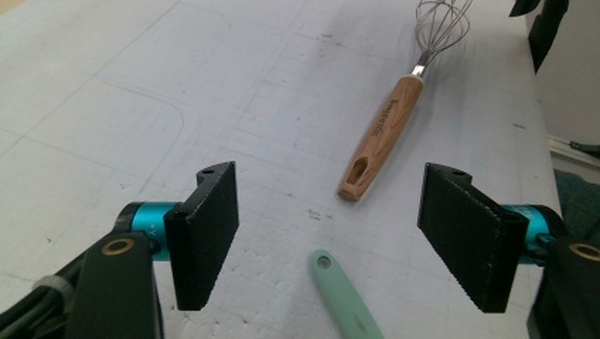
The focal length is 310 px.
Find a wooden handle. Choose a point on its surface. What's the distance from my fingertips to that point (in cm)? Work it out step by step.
Where the fingertips would meet: at (326, 189), depth ≈ 11.4 cm
Wooden handle: at (375, 146), depth ≈ 21.3 cm
Forward = object depth - fingertip depth = 21.3 - 11.4 = 9.9 cm
Right of the fingertips ≈ 4.3 cm
Down from the fingertips ≈ -2.3 cm
Straight-line distance = sqrt(forward^2 + right^2 + down^2) = sqrt(9.9^2 + 4.3^2 + (-2.3)^2) = 11.0 cm
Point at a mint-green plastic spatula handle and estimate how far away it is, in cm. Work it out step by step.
Location: (344, 302)
Opposite edges: (328, 306), (355, 291)
Size in pixels = sqrt((355 - 328)^2 + (306 - 291)^2) = 31 px
Actual size ≈ 1.7 cm
Depth = focal length * actual size / size in pixels = 310 * 1.7 / 31 = 17.0 cm
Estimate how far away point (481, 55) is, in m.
0.317
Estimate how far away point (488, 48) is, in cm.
32.4
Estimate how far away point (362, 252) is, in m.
0.189
